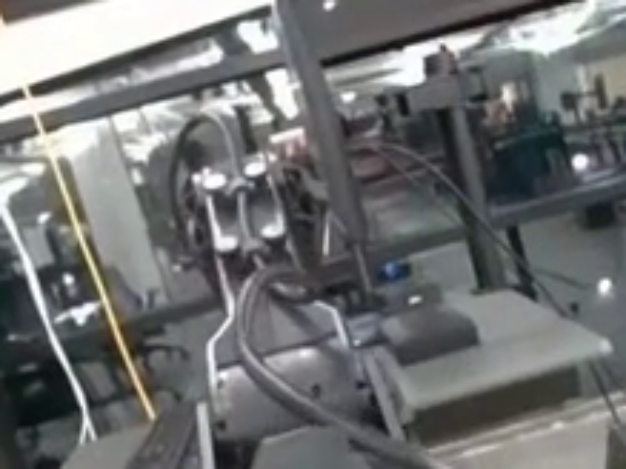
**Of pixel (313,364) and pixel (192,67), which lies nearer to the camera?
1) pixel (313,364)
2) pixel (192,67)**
1

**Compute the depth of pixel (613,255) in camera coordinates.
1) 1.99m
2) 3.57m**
2

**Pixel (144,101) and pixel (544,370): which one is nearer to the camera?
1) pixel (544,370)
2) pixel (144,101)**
1

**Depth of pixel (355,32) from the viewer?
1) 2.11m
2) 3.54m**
2

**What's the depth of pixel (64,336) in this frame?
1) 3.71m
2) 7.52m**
1

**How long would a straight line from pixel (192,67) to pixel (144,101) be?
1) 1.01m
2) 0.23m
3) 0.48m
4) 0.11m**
2

